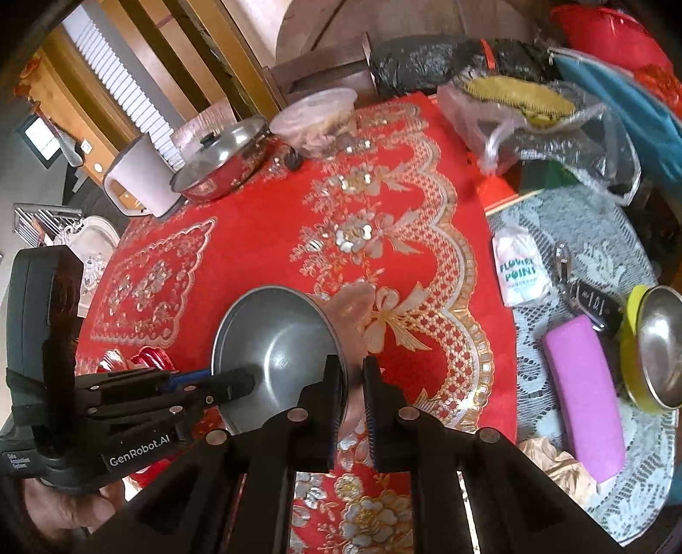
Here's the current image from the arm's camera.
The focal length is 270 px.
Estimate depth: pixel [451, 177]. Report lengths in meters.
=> approximately 0.327 m
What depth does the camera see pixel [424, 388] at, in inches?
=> approximately 8.2 in
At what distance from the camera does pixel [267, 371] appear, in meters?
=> approximately 0.177 m
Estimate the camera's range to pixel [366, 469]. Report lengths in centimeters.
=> approximately 18.5 cm
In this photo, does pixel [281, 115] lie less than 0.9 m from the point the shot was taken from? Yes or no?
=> yes
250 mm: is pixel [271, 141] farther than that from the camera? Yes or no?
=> yes
